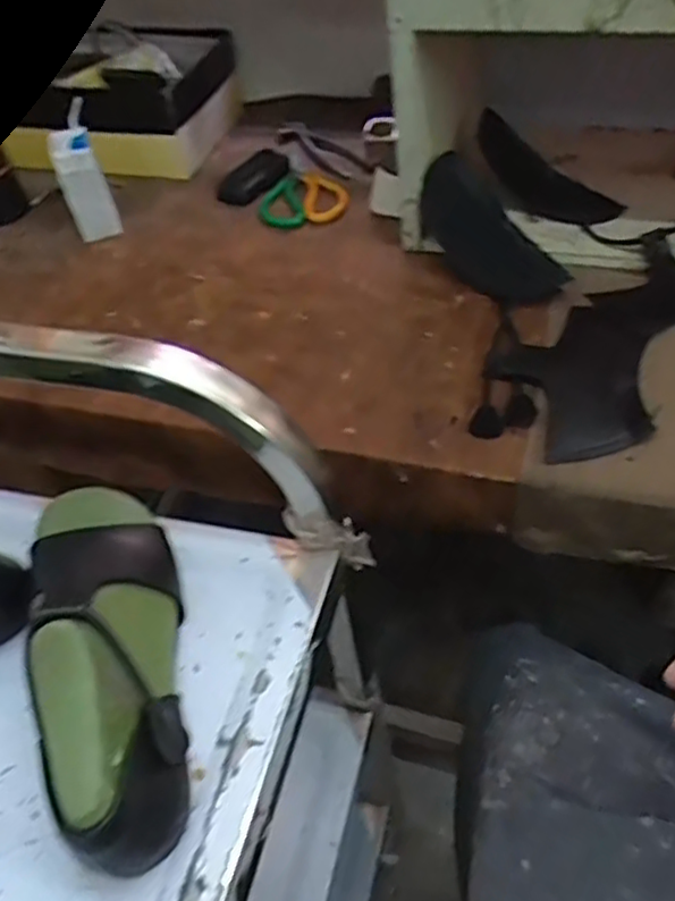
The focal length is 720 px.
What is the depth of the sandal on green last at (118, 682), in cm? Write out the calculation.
Endpoints: (99, 486), (113, 876)
Actual size ≈ 22.3 cm
Apparent size = sqrt((113 - 99)^2 + (876 - 486)^2) = 390 px
Depth = focal length * actual size / apparent size = 720 * 22.3 / 390 = 41.2 cm
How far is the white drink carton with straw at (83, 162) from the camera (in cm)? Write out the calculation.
Endpoints: (73, 98), (117, 236)
Actual size ≈ 16.8 cm
Apparent size = sqrt((117 - 73)^2 + (236 - 98)^2) = 145 px
Depth = focal length * actual size / apparent size = 720 * 16.8 / 145 = 83.4 cm
